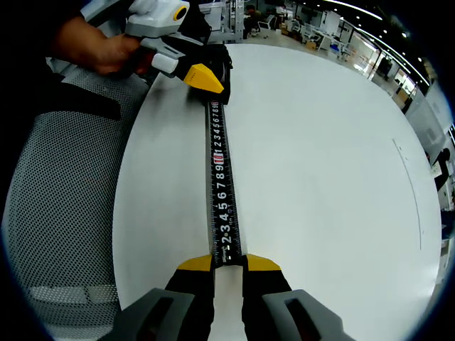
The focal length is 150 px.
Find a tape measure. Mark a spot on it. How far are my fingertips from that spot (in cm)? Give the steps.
Where the fingertips would meet: at (233, 249), depth: about 12.5 cm
Tape measure: at (226, 248), depth: about 10.9 cm
Ahead = object depth - fingertip depth = 10.9 - 12.5 = -1.6 cm
Right of the fingertips: about -0.6 cm
Down from the fingertips: about -0.9 cm
Total distance = sqrt(ahead^2 + right^2 + down^2) = sqrt((-1.6)^2 + (-0.6)^2 + (-0.9)^2) = 1.9 cm
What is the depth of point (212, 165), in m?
0.142
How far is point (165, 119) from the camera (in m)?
0.192
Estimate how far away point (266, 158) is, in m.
0.164
